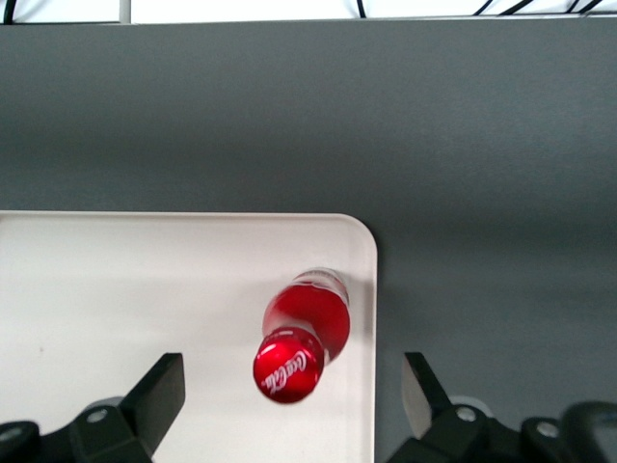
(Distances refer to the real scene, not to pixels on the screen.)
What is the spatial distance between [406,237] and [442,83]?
142mm

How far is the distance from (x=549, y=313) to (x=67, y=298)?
0.43m

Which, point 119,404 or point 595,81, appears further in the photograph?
point 595,81

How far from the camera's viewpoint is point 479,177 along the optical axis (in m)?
0.33

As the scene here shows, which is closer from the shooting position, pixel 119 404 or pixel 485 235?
pixel 119 404

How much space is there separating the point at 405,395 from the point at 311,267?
0.20m

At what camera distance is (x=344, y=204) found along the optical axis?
0.33m

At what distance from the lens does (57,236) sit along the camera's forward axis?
341 millimetres

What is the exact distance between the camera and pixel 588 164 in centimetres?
32.3

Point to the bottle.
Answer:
(308, 318)

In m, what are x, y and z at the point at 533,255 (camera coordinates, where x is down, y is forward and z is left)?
(0.020, 0.323, -0.193)

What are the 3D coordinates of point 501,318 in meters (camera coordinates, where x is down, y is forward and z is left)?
(0.076, 0.323, -0.165)

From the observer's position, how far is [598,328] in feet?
1.05

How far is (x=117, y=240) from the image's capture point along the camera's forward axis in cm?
33.8

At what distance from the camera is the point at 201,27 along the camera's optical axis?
1.120ft

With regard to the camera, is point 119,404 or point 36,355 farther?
point 36,355

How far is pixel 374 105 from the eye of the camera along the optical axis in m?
0.33

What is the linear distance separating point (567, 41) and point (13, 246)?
53.7 cm
